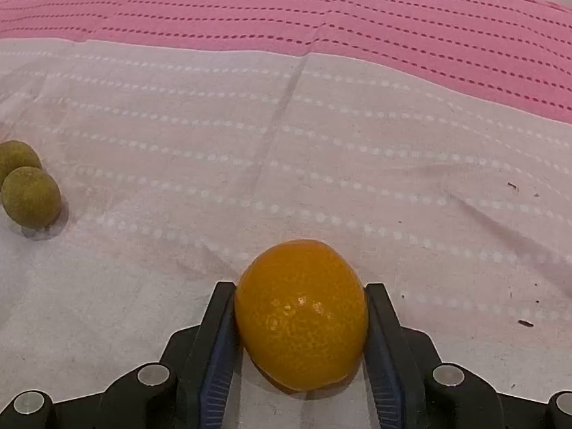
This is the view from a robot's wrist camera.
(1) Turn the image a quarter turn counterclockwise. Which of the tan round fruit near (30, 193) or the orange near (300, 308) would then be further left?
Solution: the tan round fruit
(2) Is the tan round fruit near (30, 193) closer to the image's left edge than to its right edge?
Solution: yes
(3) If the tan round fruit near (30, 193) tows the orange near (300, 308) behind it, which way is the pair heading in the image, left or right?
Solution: left
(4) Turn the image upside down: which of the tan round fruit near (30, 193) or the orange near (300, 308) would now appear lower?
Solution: the tan round fruit
